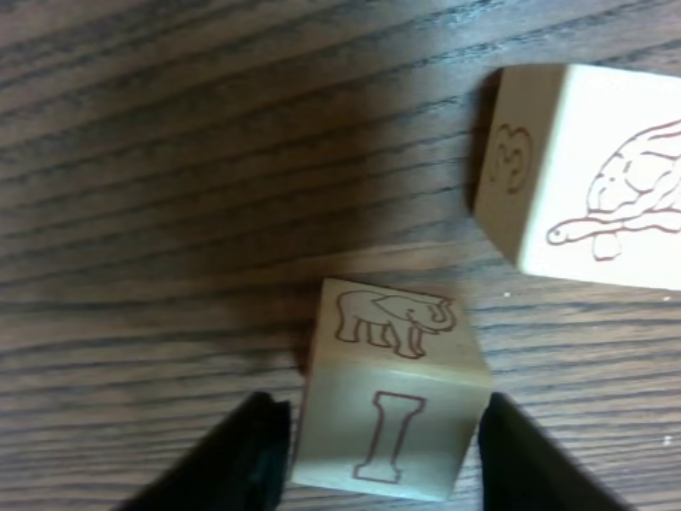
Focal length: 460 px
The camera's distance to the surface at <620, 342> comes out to 4 in.
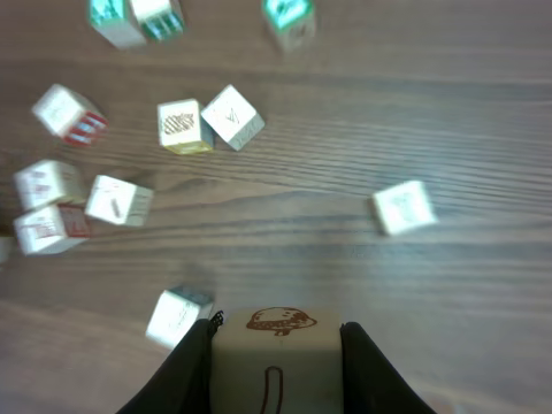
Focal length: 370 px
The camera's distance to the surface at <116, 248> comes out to 12 in.
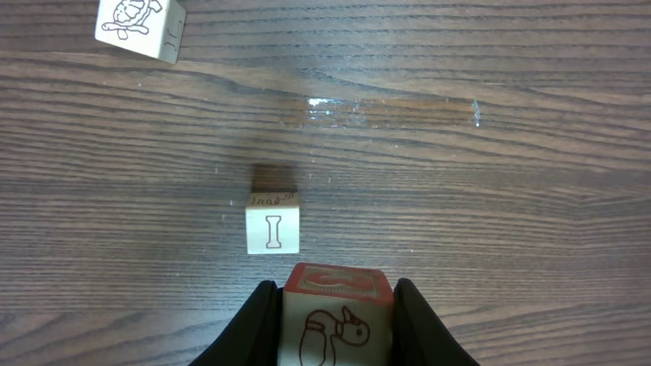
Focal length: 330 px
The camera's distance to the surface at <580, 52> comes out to 9 in.
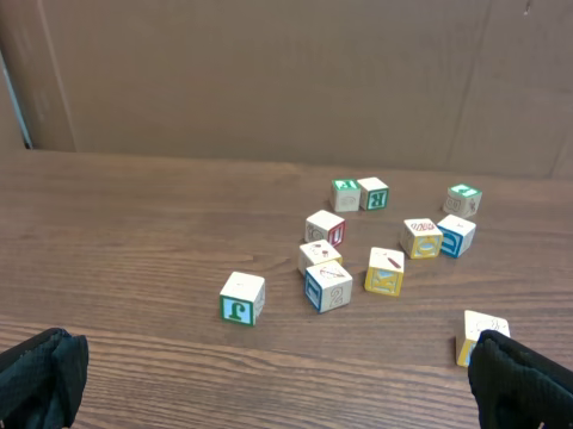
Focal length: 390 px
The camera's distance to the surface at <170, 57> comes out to 24 in.
